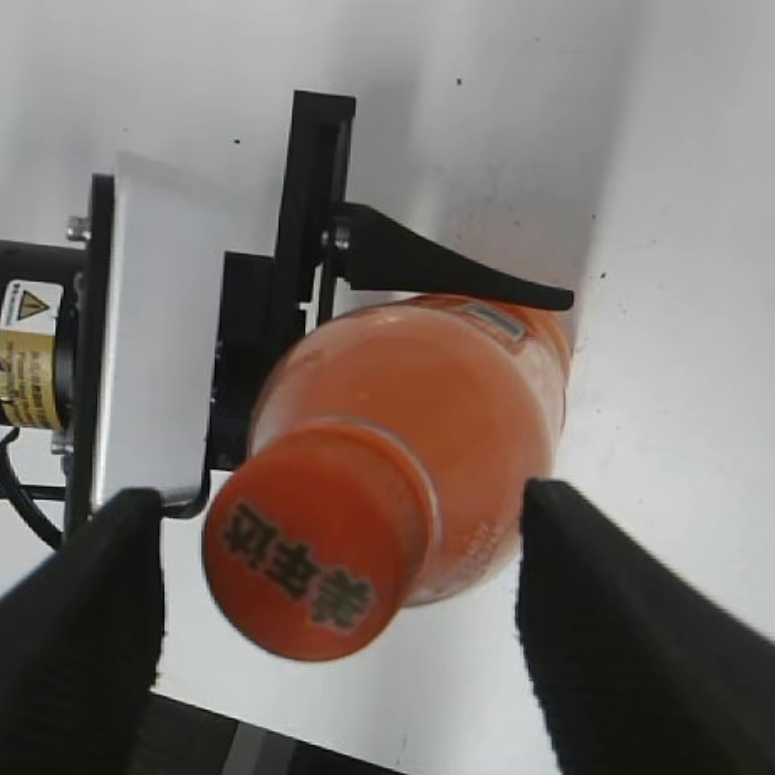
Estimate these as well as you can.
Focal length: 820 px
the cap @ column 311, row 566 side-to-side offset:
4 millimeters left.
